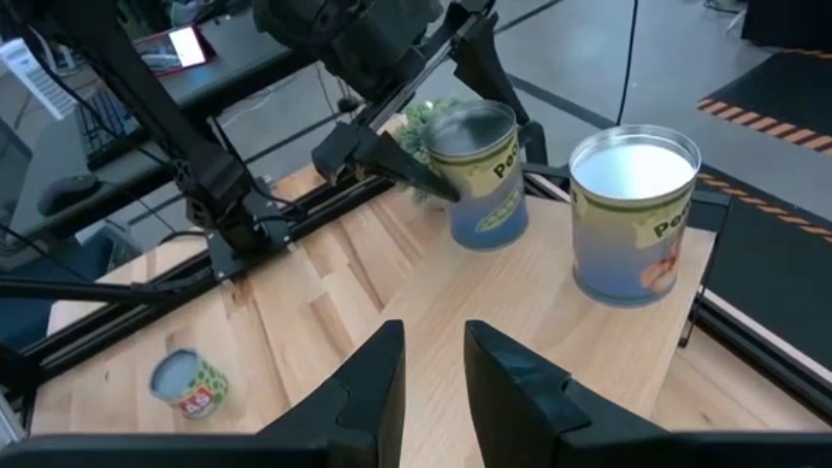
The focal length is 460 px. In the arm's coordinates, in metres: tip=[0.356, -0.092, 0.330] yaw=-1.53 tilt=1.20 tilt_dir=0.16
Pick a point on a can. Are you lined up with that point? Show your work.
Can: at (634, 162)
Where the gripper would land if it went straight down: below the picture
Offset right in the picture ≈ 0.105 m
Offset up in the picture ≈ 0.161 m
Picture right, in the arm's axes = (cos(yaw), sin(yaw)) = (cos(-1.53), sin(-1.53)) = (0.041, -0.999)
Picture up, in the arm's axes = (-sin(yaw), cos(yaw)) = (0.999, 0.041)
Move = offset right × picture right + offset up × picture up = 0.105 × (0.041, -0.999) + 0.161 × (0.999, 0.041) = (0.165, -0.098) m
Target = tip + move = (0.356, -0.092) + (0.165, -0.098) = (0.521, -0.190) m
Length of the move = √(0.165² + (-0.098)²) = 0.192 m
Lined up (within 0.02 m)? 0.192 ≥ 0.02, so no
